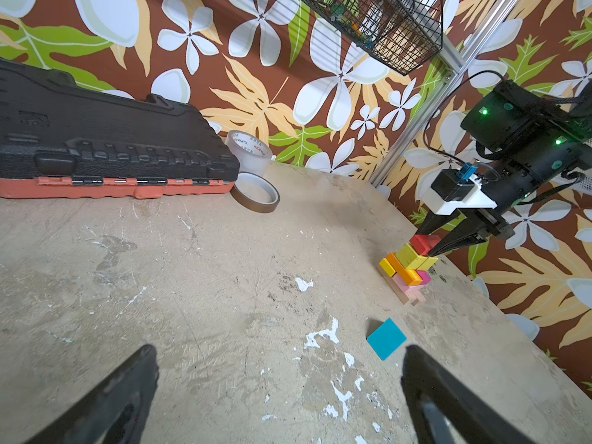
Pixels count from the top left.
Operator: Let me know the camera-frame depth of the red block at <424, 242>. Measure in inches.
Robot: Maybe 16.3 inches.
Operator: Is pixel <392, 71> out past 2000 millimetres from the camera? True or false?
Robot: False
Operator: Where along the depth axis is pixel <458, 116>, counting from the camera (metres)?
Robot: It's 0.767 metres away.
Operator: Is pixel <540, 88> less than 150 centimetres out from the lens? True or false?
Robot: True
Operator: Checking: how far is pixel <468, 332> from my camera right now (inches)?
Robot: Approximately 18.6 inches.
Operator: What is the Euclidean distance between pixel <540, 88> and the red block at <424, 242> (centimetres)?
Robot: It's about 55.2 centimetres.
